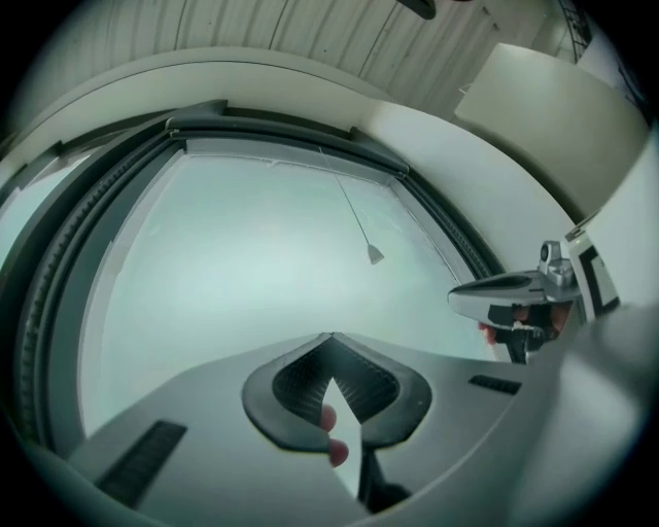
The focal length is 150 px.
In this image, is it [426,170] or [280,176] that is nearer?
[280,176]

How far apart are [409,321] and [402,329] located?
0.025 meters

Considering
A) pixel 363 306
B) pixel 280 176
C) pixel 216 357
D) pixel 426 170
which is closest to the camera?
pixel 216 357

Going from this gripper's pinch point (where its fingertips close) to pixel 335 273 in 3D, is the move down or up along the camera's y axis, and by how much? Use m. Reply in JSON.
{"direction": "up", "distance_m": 0.034}

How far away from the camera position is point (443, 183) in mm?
473

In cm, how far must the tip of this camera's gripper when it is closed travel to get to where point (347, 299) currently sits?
11.6

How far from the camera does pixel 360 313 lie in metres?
0.217

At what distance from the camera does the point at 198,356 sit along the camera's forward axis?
0.388 ft

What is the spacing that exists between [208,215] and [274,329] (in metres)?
0.222

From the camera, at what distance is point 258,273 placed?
200 mm

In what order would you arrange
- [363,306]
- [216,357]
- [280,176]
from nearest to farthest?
[216,357] < [363,306] < [280,176]

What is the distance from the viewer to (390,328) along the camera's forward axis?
8.56 inches

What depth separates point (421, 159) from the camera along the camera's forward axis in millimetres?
540

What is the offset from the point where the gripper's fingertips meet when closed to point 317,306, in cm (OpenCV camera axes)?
(-2.5, 0.7, 9.2)

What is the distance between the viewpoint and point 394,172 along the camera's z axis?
0.524 m

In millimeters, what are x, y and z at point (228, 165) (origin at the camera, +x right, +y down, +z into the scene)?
(-269, -254, 328)

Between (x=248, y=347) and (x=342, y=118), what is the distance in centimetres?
132.4

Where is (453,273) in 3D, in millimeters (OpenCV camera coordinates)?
(361, 35, 385)

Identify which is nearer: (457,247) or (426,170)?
(457,247)

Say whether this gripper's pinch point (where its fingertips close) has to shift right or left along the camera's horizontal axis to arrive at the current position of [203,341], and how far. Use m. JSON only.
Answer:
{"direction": "left", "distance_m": 0.143}

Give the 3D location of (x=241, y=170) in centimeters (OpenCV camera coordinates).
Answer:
(-22.5, -23.2, 33.0)

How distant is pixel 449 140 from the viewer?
0.407m

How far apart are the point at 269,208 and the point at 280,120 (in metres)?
0.946

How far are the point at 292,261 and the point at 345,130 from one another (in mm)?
1208

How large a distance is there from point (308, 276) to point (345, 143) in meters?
0.450

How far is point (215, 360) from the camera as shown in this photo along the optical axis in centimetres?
13.1

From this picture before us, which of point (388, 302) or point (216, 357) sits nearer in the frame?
point (216, 357)
